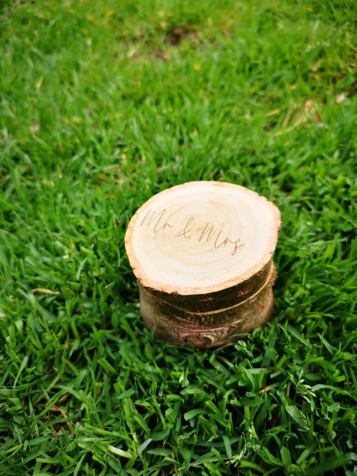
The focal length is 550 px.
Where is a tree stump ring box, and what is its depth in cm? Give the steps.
Location: (203, 261)
Endpoints: (198, 347), (209, 183)
Size in pixels = √((209 − 198)² + (347 − 183)²) = 164 px
Physical size ≈ 9.2 cm
Distance from the camera = focal length × physical size / size in pixels = 550 × 9.2 / 164 = 30.9 cm
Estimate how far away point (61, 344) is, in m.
0.34
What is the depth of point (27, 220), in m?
0.40
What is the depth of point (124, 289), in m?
0.36
